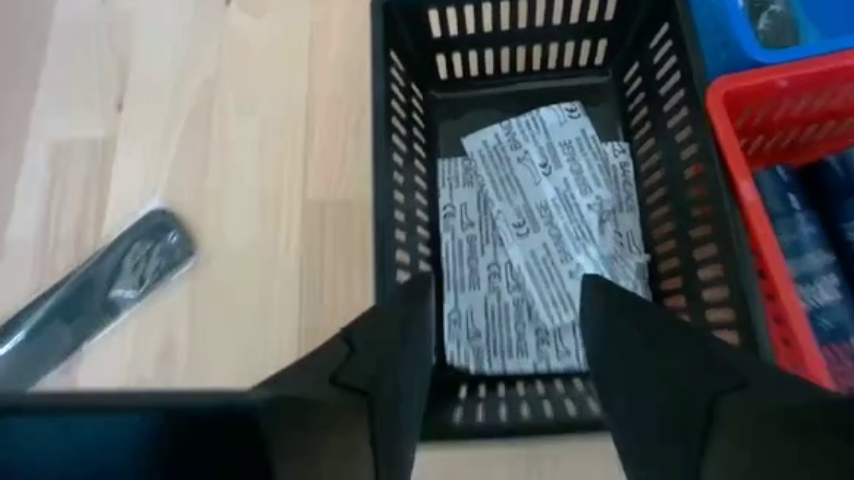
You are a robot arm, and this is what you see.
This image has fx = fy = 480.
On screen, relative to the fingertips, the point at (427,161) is higher.
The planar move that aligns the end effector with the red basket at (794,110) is 4.2 inches right and 1.2 inches up.
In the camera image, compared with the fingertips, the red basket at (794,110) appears higher.
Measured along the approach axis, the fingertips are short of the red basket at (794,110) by 3.0 inches.
